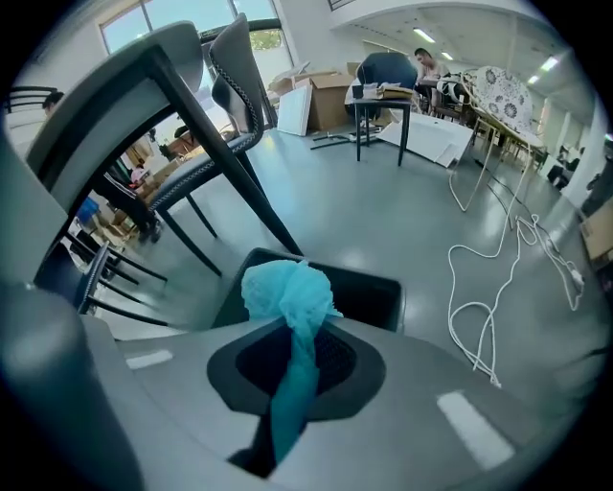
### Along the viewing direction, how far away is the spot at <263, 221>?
Approx. 39.4 cm.

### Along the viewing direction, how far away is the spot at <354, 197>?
Approx. 72.5 cm.

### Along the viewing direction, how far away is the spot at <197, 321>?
Approx. 49.1 cm.

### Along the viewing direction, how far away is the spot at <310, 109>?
Approx. 163.5 cm.

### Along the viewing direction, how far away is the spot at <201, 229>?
Approx. 89.7 cm.

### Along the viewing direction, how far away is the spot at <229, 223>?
Approx. 84.4 cm.

